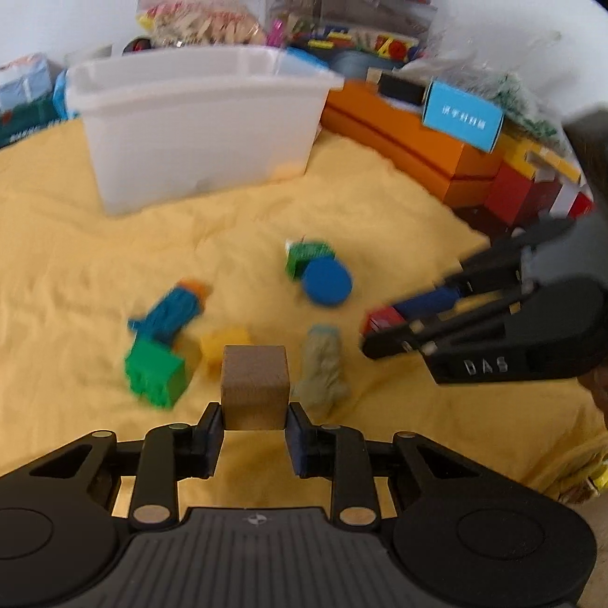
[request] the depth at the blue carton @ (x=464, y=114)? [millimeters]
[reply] Roughly 309 millimeters
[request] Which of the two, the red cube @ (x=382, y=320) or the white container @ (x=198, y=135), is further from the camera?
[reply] The white container
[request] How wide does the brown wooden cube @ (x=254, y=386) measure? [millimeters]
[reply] Roughly 28 millimeters
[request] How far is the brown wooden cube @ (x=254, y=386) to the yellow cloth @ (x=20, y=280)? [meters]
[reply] Roughly 0.245 meters
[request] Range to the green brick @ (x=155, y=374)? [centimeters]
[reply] Roughly 18.8 centimeters
